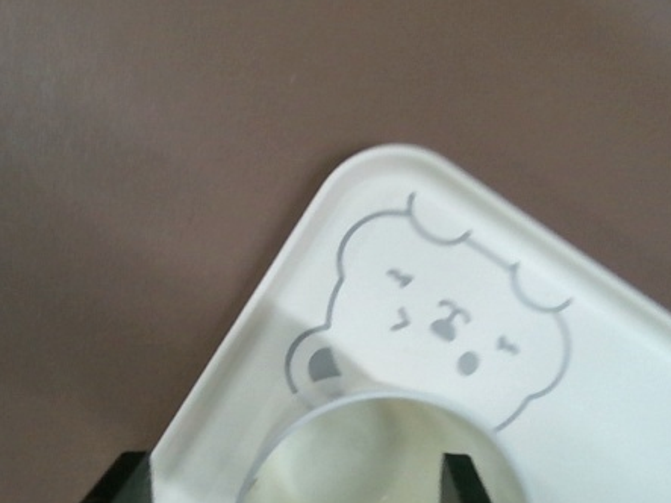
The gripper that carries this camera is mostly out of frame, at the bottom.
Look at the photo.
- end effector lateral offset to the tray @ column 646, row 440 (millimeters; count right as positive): +136
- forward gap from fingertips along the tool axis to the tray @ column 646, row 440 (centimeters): 6.9
